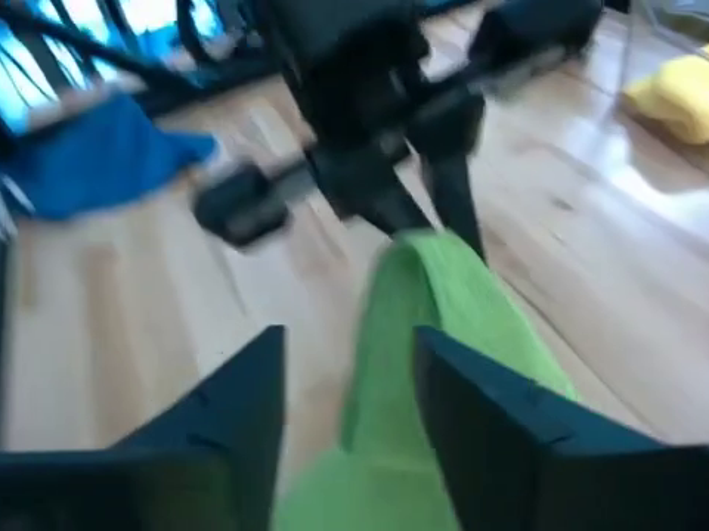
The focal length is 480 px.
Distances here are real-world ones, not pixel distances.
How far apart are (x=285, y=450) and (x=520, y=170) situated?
0.997 ft

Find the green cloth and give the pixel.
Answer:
(477, 307)

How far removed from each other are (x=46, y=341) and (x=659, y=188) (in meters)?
0.502

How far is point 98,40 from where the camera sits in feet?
1.646

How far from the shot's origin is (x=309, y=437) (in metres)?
0.292

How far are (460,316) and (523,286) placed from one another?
0.697 ft

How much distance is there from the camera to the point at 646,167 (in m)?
0.413

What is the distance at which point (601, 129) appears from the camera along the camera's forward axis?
45.3 cm

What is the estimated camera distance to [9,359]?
35.7cm

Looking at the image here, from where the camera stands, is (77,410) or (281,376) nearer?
(281,376)

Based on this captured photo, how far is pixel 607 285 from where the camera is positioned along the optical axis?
341 mm

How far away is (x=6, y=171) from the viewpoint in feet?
1.553

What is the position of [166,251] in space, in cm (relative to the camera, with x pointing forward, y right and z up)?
(41.5, -16.8, 1.2)

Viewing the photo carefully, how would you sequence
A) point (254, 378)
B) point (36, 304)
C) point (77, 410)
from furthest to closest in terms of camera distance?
1. point (36, 304)
2. point (77, 410)
3. point (254, 378)

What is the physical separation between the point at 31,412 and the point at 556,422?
37.3 cm

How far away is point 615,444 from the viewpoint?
0.063m

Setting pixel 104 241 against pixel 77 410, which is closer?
pixel 77 410

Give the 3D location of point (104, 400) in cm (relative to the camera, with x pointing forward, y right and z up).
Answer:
(32.4, -17.7, -9.5)
